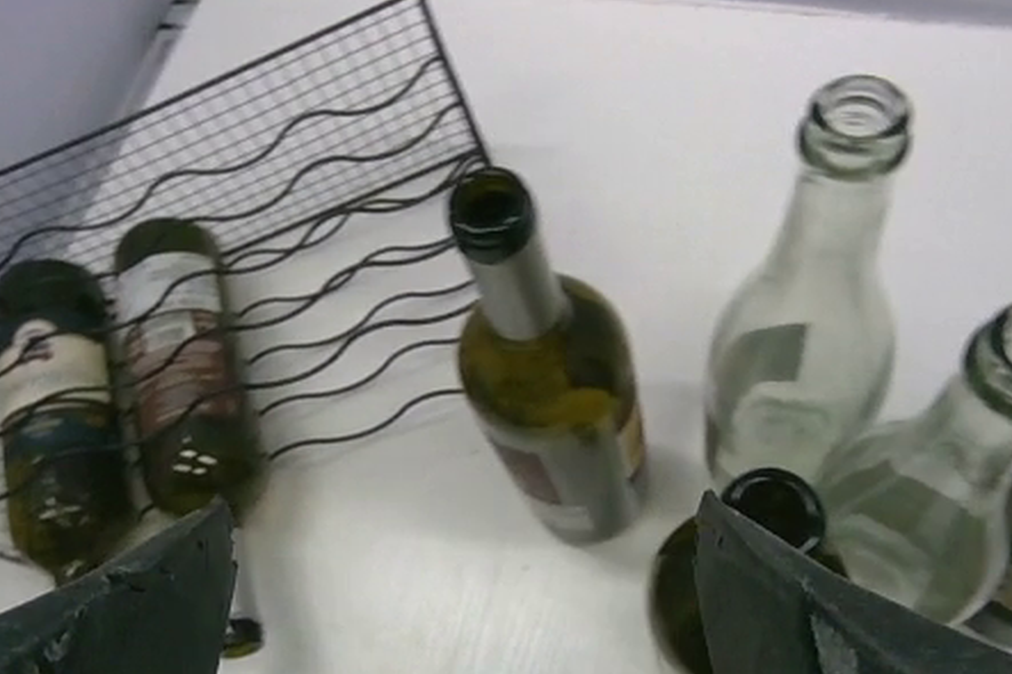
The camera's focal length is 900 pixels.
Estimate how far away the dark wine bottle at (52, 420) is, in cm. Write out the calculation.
Real size: about 6.8 cm
Edges: (0, 427), (115, 412)
Size in the image = sqrt((115 - 0)^2 + (427 - 412)^2) = 116 px
Depth = focal length * real size / size in the image = 900 * 6.8 / 116 = 52.8 cm
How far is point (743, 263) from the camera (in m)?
0.580
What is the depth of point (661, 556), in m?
0.337
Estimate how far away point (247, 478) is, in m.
0.529
